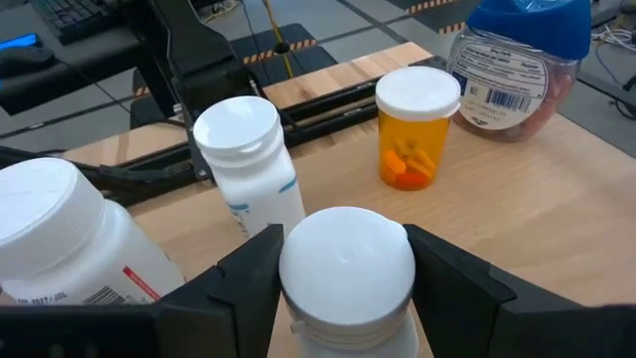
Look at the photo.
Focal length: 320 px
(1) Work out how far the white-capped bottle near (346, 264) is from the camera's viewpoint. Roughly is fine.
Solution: 9 centimetres
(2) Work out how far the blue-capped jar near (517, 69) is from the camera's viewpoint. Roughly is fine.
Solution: 19 centimetres
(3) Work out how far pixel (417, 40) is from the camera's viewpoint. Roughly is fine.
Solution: 247 centimetres
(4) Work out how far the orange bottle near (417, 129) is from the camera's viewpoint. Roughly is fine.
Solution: 18 centimetres
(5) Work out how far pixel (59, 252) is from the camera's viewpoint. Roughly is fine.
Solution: 11 centimetres
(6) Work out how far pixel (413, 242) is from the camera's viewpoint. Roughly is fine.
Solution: 9 centimetres
